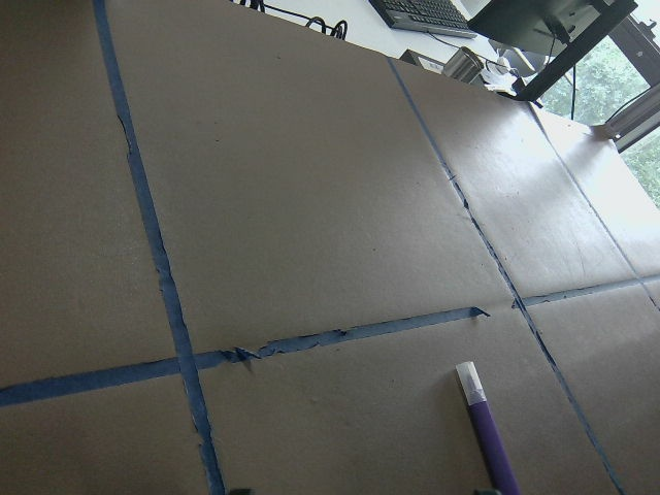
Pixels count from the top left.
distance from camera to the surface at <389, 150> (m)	0.558
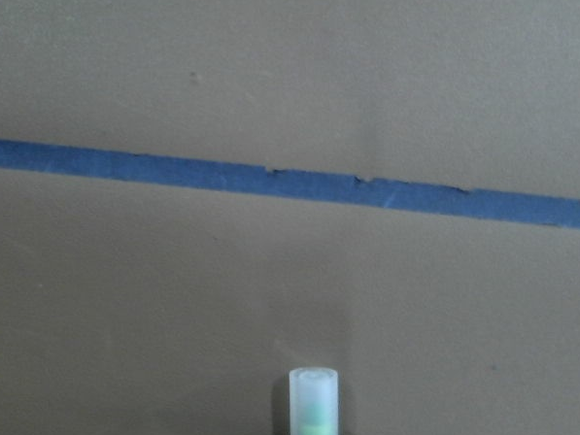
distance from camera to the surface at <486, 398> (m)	0.151
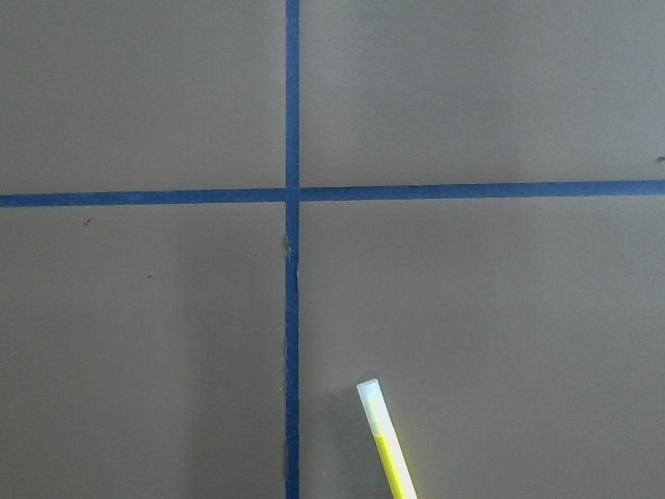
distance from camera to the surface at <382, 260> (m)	0.347
